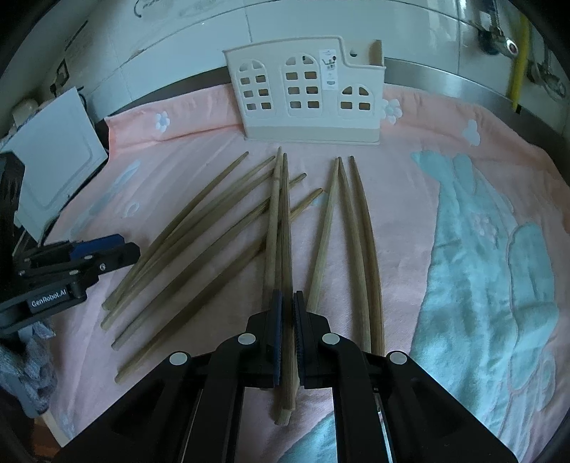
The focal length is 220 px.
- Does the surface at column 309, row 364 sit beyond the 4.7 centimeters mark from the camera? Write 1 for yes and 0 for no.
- 1
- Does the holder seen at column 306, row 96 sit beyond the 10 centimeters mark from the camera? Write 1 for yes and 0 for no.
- 1
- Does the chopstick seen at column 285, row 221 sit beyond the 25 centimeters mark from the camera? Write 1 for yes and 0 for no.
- 0
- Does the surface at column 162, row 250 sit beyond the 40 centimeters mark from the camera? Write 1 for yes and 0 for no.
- 0
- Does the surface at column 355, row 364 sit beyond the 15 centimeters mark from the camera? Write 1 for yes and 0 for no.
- 0
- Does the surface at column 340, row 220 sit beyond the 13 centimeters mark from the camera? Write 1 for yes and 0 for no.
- 1
